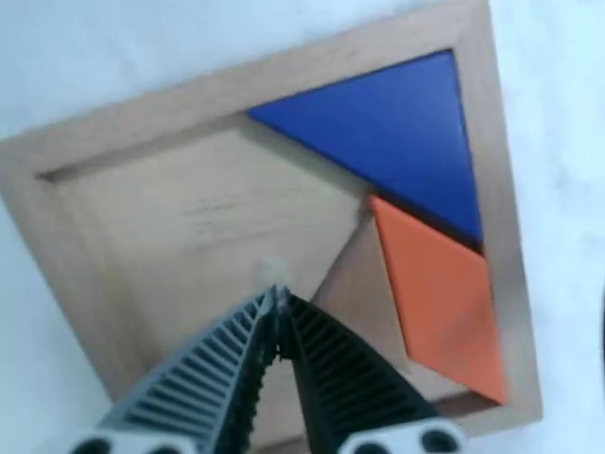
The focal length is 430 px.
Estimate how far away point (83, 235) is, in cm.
11.1
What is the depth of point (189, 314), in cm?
11.9
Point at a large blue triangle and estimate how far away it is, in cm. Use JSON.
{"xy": [388, 131], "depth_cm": 9.9}
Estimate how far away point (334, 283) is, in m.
0.116
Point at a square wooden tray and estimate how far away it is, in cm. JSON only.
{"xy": [236, 90], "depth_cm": 9.7}
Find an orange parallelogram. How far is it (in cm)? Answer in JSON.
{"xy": [435, 294], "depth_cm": 11.1}
